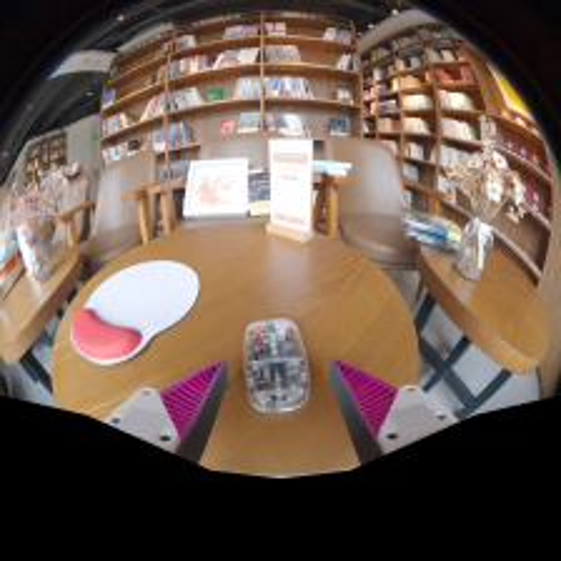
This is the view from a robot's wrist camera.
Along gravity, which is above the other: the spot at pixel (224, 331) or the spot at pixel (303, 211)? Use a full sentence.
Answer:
The one that's higher is the spot at pixel (303, 211).
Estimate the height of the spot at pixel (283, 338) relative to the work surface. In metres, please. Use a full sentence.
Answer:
Measured up from the work surface, the spot at pixel (283, 338) is at 0.017 m.
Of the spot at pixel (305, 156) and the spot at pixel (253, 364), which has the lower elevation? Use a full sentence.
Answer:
The one that's lower is the spot at pixel (253, 364).
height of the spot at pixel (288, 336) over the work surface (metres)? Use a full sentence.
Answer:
The spot at pixel (288, 336) is 0.016 m above the work surface.
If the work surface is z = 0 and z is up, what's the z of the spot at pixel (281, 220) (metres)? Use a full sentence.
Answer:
The spot at pixel (281, 220) is 0.031 m above the work surface.
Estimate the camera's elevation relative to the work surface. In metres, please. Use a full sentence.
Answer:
The camera is 0.202 m above the work surface.
